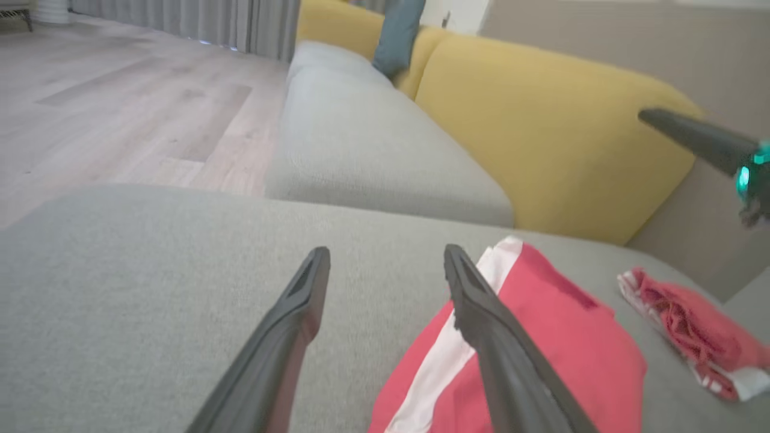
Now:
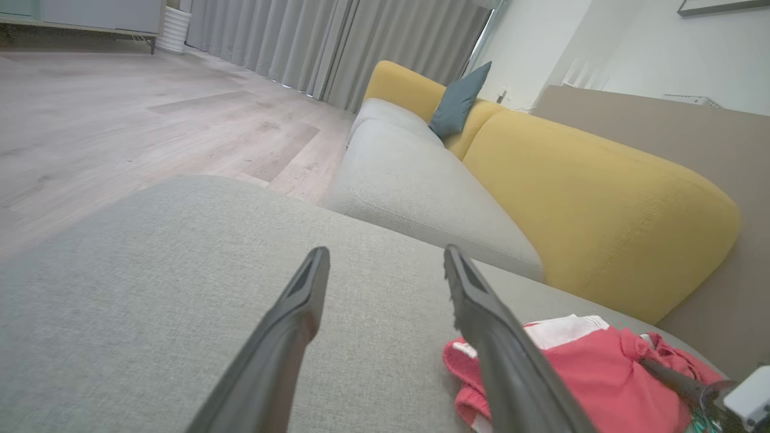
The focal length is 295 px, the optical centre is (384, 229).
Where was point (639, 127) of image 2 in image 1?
[594, 35]
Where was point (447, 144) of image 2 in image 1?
[396, 83]
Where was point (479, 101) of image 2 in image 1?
[422, 28]
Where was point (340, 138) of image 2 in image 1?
[278, 94]
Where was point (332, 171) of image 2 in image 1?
[275, 135]
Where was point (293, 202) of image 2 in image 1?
[212, 201]
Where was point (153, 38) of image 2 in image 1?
[26, 11]
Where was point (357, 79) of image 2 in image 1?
[283, 20]
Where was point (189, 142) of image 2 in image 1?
[97, 133]
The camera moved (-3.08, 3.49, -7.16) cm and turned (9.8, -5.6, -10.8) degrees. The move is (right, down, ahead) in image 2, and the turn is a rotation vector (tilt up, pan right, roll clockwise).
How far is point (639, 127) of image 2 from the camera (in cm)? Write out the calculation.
In image 1: (594, 35)
Lens distortion: too large to triangulate
Depth by eye ≈ 103.1 cm
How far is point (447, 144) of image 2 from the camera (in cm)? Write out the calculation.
In image 1: (396, 83)
Lens distortion: small
Without the rotation = (396, 83) rotated by (-9.8, 5.6, 10.8) degrees = (445, 147)
Shift in y = 147 - 144 = 3 px, too small to triangulate
Depth by eye ≈ 192.7 cm
